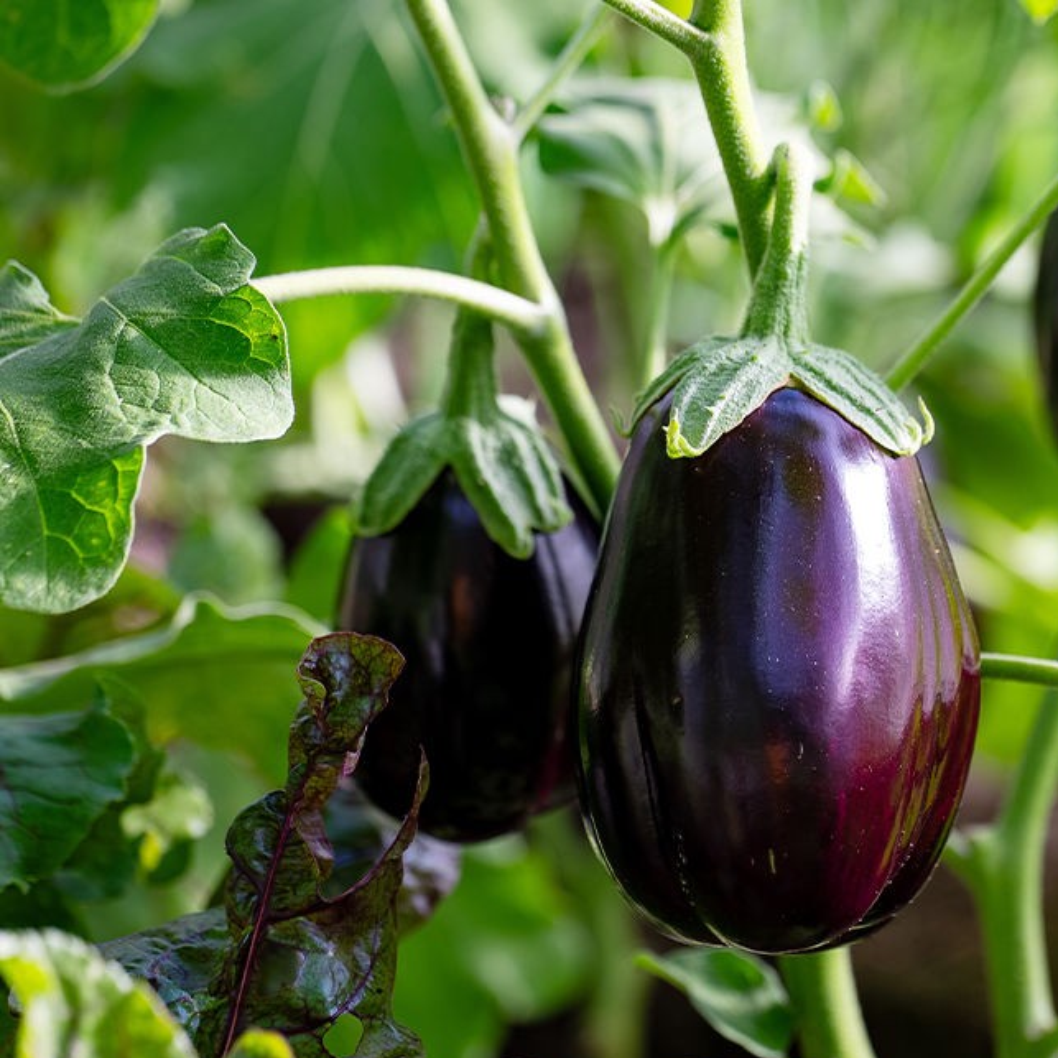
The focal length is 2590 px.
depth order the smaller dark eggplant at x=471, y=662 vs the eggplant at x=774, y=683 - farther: the smaller dark eggplant
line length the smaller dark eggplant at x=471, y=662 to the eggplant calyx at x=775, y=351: 137 mm
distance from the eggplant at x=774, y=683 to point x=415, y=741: 155 mm
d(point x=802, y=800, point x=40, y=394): 221 mm
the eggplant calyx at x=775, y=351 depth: 683 mm
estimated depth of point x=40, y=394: 664 mm
